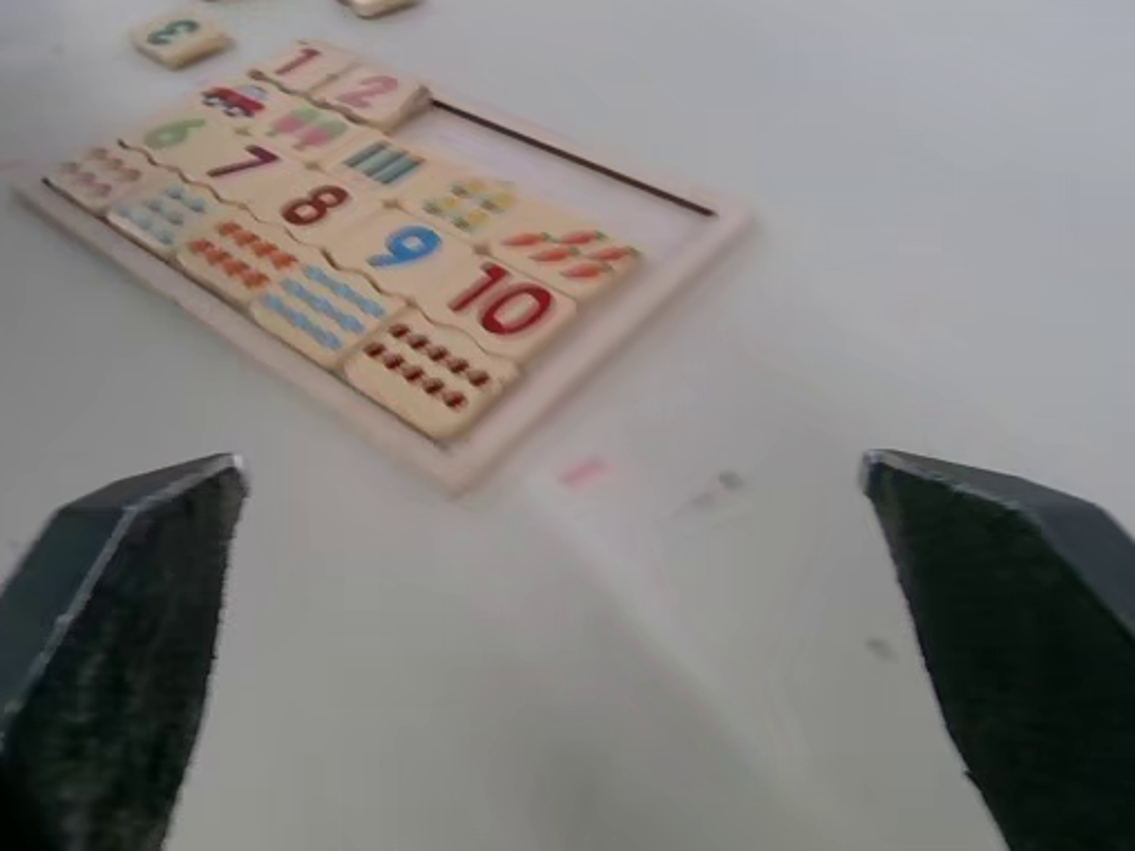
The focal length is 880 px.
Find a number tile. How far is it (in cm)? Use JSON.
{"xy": [179, 39], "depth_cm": 34.9}
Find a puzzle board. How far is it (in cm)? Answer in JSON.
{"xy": [403, 246], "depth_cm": 24.4}
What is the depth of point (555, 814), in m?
0.143
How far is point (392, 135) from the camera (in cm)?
28.9
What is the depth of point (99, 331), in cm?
23.7
